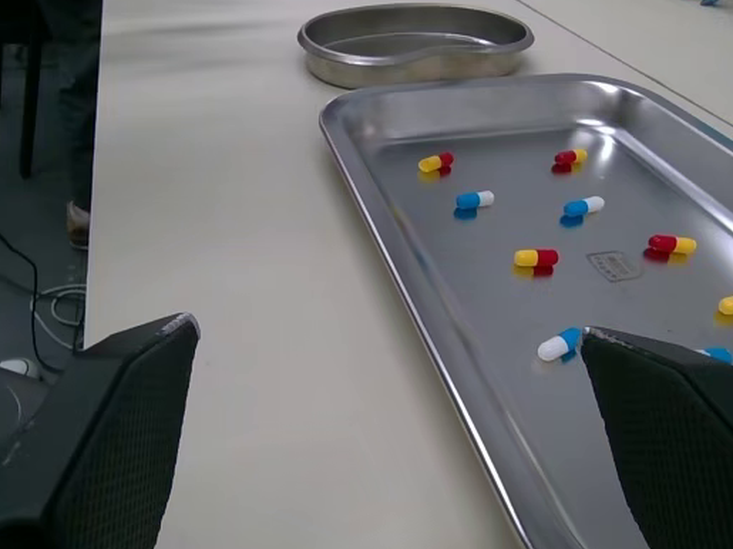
Input: How far does point 328,174 lie from the point of view of this shot? No need to be exact.
Output: About 301 millimeters.
Input: is point 619,299 further away than 110 millimeters from cam
Output: Yes.
Input: Tell me by how much point 631,86 is farther from the camera than point 127,263. No need to be exact.
Output: About 114 millimeters.
Input: Depth to the capsules located at 534,258, please. No need to be exact.
Output: About 244 millimeters.
Input: Depth check: is point 545,30 in front of point 524,414 from the camera's point of view?
Output: No.
Input: Any idea how far point 127,263 is from the capsules located at 534,258? No need to be exact.
Output: About 177 millimeters.
